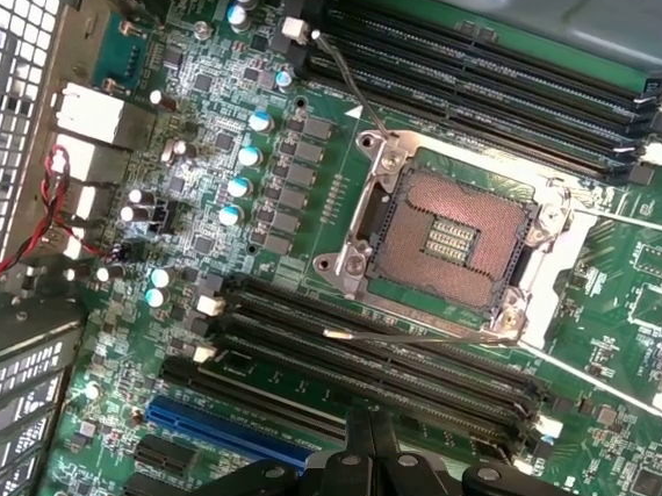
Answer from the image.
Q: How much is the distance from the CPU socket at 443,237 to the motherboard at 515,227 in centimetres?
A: 3.0 cm.
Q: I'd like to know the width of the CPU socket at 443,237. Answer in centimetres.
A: 8.7 cm.
